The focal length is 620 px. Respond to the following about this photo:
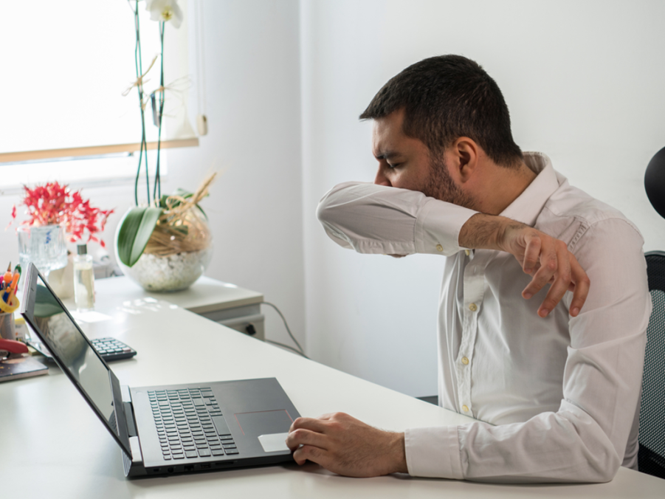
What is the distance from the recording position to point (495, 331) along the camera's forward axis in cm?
110

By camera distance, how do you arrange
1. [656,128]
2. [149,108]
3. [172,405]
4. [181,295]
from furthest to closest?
[149,108] > [181,295] > [656,128] > [172,405]

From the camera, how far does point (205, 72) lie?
2617 millimetres

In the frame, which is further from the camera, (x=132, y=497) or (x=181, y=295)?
(x=181, y=295)

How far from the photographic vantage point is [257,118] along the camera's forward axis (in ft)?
9.18

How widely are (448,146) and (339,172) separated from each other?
168 cm

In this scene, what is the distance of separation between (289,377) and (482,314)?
394 millimetres

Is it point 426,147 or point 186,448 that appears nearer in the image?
point 186,448

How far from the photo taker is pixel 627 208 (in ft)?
5.58

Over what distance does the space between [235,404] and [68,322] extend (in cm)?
31

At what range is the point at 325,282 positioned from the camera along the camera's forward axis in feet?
9.79

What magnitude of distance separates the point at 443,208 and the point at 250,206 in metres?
1.91

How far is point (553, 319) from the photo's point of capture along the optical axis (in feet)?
3.31

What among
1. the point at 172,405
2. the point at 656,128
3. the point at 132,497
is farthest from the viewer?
the point at 656,128

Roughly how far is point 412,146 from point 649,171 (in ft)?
1.48

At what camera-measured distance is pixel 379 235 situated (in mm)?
1096

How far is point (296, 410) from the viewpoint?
104 centimetres

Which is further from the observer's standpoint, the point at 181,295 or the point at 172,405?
the point at 181,295

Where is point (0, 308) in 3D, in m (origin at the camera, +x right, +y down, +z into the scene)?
(-0.72, 0.13, 1.36)

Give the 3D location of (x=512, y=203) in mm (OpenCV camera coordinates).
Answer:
(316, -81, 1081)

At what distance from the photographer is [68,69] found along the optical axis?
2.30 meters

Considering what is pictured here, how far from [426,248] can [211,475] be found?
49 cm

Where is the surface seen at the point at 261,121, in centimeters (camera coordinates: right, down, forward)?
(-32, -58, 281)
